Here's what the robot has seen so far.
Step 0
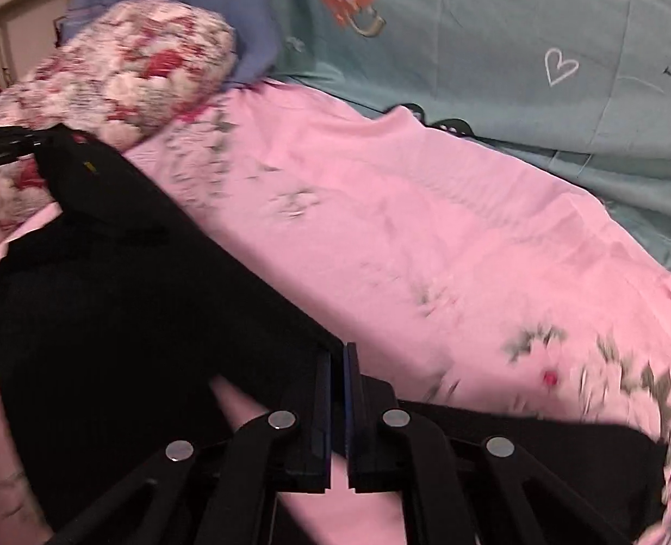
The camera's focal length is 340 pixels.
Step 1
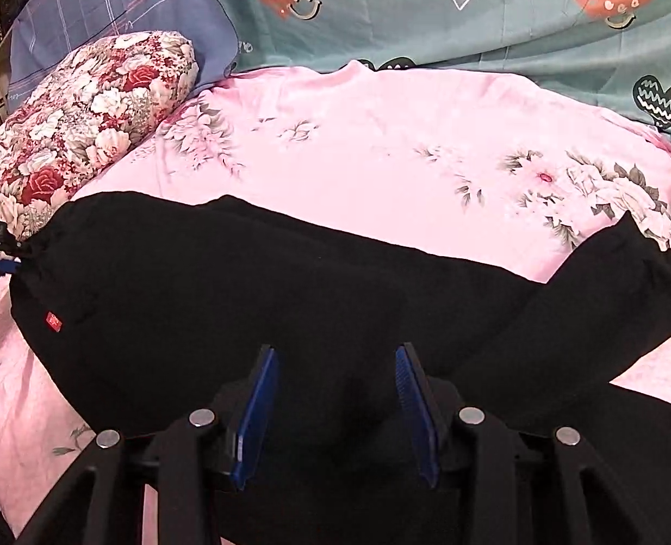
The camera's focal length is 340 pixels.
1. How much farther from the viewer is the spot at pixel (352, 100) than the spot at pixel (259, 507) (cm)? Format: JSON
{"estimate_cm": 31.1}
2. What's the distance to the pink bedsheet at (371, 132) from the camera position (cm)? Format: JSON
{"estimate_cm": 40.1}
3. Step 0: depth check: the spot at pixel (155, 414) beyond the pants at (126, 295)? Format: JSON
{"estimate": false}
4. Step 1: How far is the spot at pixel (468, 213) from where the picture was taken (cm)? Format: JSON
{"estimate_cm": 29.4}
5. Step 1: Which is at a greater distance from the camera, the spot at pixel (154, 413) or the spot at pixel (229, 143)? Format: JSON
{"estimate": "spot at pixel (229, 143)"}
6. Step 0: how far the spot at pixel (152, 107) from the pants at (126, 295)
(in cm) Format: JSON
{"estimate_cm": 37.3}
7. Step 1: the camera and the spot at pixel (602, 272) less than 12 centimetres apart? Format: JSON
{"estimate": false}
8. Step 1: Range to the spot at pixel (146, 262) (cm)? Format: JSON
{"estimate_cm": 28.5}
